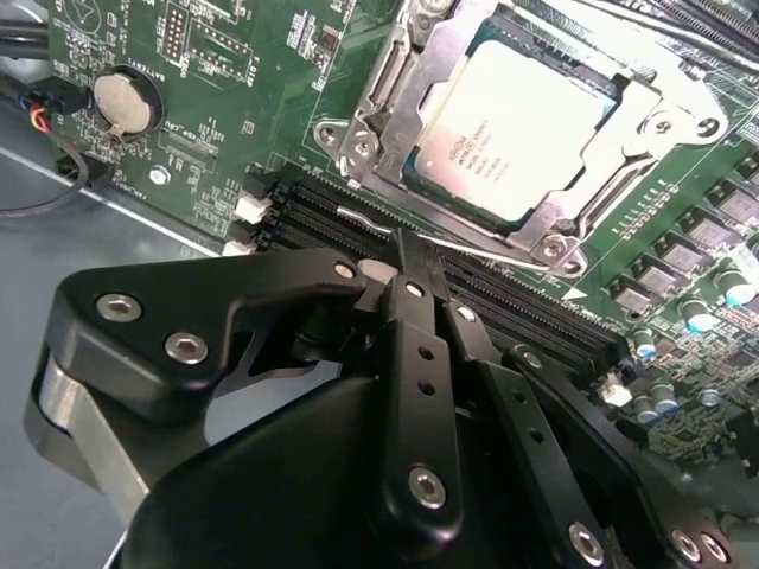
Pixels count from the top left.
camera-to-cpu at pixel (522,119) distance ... 131 mm
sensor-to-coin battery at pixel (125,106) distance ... 157 mm
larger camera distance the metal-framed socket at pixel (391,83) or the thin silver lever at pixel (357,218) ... the thin silver lever
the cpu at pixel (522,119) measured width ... 44 mm
